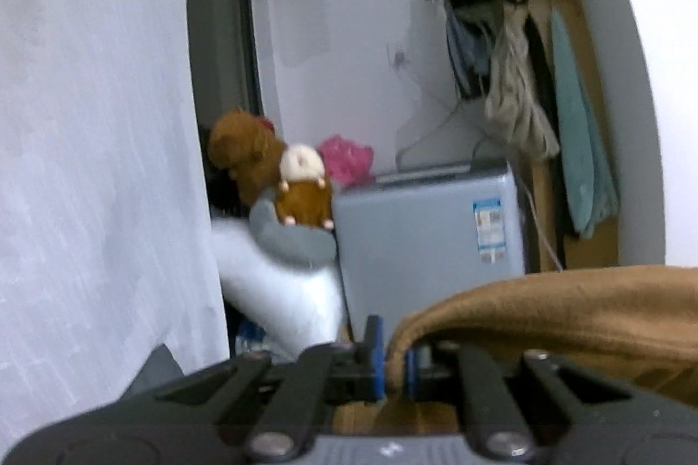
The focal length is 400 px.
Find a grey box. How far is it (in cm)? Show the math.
Location: (426, 238)
Edges: (339, 261), (523, 223)
Size in the image = √((523 - 339)² + (261 - 223)²) = 188 px
Actual size ≈ 45.0 cm
Distance = focal length · actual size / size in the image = 400 · 45.0 / 188 = 95.7 cm
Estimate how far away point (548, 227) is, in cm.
104.6
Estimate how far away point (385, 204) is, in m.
0.920
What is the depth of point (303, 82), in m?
1.374
